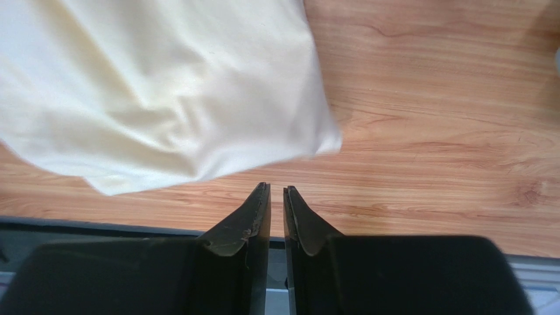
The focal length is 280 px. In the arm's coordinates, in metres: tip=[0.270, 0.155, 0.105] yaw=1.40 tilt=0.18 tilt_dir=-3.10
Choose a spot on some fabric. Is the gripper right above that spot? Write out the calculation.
Fabric: at (162, 93)
Spot straight below the gripper: (280, 105)
Offset right in the image ≈ -0.088 m
Offset up in the image ≈ 0.011 m
Image right, in the arm's axes = (cos(yaw), sin(yaw)) = (cos(1.40), sin(1.40)) = (0.170, 0.985)
Image up, in the arm's axes = (-sin(yaw), cos(yaw)) = (-0.985, 0.170)
Move = offset right × image right + offset up × image up = -0.088 × (0.170, 0.985) + 0.011 × (-0.985, 0.170) = (-0.026, -0.085) m
Target = tip + move = (0.270, 0.155) + (-0.026, -0.085) = (0.244, 0.070) m
Length of the move = √((-0.026)² + (-0.085)²) = 0.089 m
Lined up (within 0.02 m)? 0.089 ≥ 0.02, so no
